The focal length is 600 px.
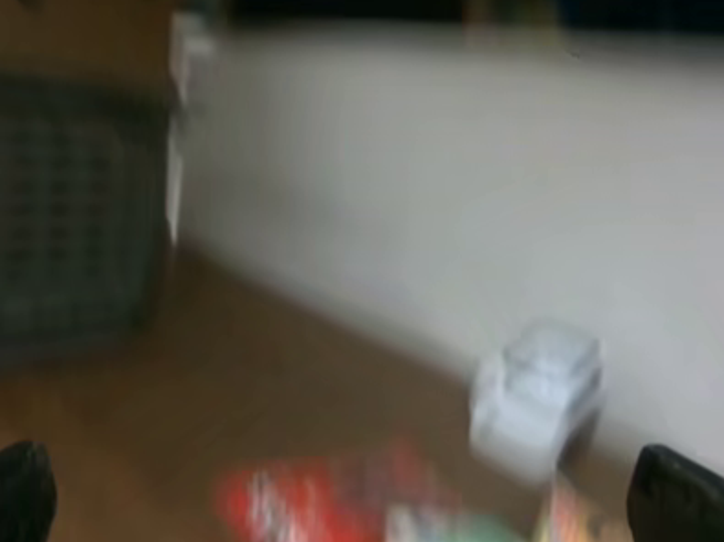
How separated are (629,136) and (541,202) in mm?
112

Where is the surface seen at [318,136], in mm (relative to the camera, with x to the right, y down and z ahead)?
(-66, -199, 871)

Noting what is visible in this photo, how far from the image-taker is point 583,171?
0.636 metres

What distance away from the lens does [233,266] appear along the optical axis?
37.51 inches

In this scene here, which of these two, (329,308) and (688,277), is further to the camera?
(329,308)

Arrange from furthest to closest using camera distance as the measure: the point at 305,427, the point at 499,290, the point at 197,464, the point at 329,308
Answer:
the point at 329,308, the point at 499,290, the point at 305,427, the point at 197,464

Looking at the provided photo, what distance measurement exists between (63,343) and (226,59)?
1.896 ft

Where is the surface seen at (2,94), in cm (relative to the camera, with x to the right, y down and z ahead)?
(-30.6, -15.1, 48.8)

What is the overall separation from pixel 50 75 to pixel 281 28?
0.469 m

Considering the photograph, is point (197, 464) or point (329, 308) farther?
point (329, 308)

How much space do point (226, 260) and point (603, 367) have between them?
59.0 cm

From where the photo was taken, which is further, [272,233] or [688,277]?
[272,233]

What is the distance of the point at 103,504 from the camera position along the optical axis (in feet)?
1.330

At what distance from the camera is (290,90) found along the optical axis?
0.896 meters

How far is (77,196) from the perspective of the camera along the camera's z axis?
22.60 inches

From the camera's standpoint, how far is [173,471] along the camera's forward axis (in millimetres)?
451

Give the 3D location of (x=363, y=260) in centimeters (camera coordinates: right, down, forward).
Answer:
(0.2, -1.5, 84.7)

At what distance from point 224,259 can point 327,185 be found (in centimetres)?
23.1

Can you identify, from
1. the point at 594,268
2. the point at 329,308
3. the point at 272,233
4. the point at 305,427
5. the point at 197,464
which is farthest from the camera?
the point at 272,233

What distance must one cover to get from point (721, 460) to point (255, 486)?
18.03 inches

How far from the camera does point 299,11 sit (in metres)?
0.886

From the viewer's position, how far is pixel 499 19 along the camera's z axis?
685 mm

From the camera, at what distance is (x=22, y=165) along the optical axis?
1.718ft
